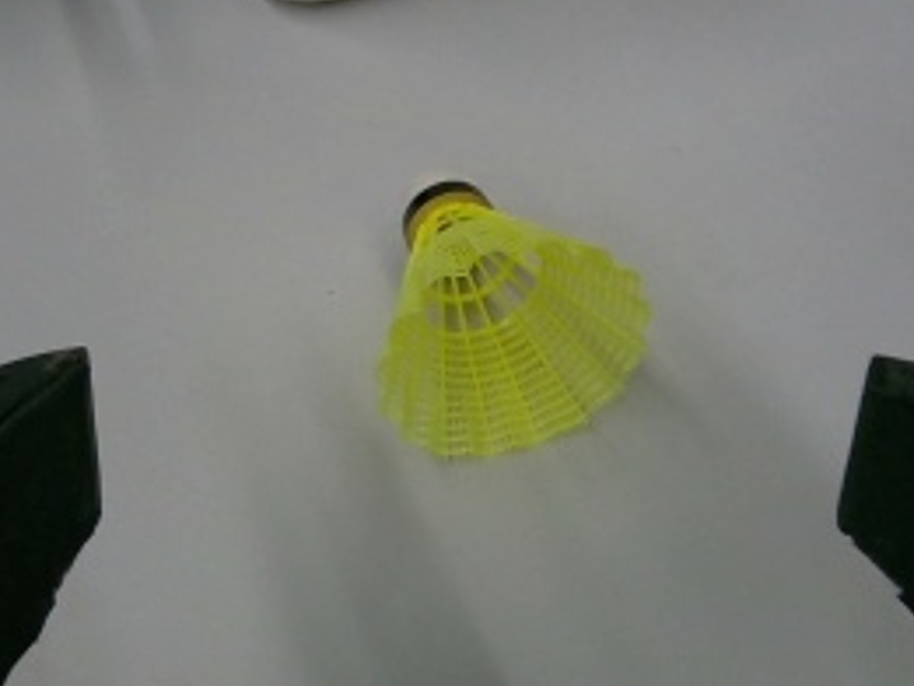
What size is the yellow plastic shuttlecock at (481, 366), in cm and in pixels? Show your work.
Actual size ~ 6.3 cm
Endpoints: (438, 454), (549, 232)
Size in the image = sqrt((549 - 438)**2 + (454 - 232)**2) = 248 px
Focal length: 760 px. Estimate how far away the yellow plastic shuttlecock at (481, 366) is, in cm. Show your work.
Distance = focal length * actual size / size in the image = 760 * 6.3 / 248 = 19.3 cm
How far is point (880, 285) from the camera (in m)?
0.217
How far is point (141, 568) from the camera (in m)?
0.183
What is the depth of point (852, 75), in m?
0.270
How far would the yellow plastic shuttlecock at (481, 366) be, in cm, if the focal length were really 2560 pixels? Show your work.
Distance = focal length * actual size / size in the image = 2560 * 6.3 / 248 = 65.0 cm
